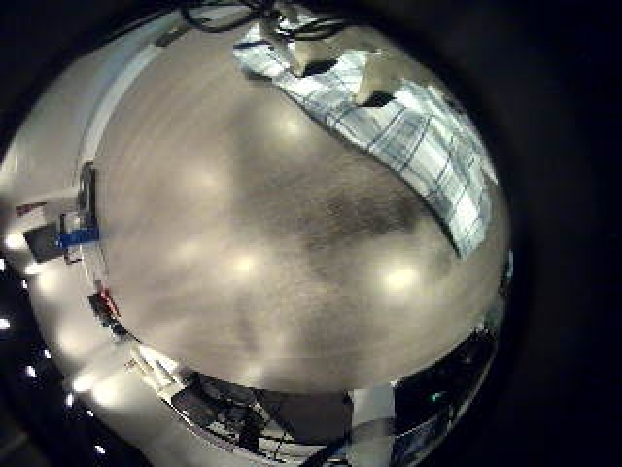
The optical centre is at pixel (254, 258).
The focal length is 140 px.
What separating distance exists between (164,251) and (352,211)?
27.9 cm

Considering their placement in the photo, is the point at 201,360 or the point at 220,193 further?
the point at 201,360

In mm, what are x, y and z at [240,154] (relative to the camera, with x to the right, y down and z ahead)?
(-14, -115, 138)

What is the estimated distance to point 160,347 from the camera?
0.402 m

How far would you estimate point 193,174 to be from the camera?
0.557ft

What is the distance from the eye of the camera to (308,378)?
17.6 cm

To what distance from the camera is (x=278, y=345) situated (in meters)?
0.181

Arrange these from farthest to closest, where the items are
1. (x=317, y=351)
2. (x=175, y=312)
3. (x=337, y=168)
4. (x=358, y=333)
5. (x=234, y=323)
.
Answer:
(x=175, y=312) > (x=234, y=323) > (x=317, y=351) > (x=358, y=333) > (x=337, y=168)

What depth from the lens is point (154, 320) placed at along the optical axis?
34.4 cm

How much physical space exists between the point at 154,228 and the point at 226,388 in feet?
4.154

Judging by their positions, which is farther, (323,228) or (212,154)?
(212,154)

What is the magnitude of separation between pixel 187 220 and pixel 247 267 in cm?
11.1

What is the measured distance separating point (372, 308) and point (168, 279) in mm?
315

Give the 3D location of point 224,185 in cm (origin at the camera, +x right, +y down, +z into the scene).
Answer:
(-3.3, -8.5, 15.6)

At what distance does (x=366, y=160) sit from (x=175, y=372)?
1.613m

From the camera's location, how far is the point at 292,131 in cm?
11.0

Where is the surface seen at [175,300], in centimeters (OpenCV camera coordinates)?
(-15.1, 8.2, 25.9)

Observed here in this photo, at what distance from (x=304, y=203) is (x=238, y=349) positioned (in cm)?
23.4

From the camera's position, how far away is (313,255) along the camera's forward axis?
135mm

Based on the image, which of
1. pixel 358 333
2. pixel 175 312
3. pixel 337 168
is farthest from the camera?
pixel 175 312

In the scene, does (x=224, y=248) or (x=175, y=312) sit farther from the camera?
(x=175, y=312)

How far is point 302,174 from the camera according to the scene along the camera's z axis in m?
0.120

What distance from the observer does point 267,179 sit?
13.5 cm
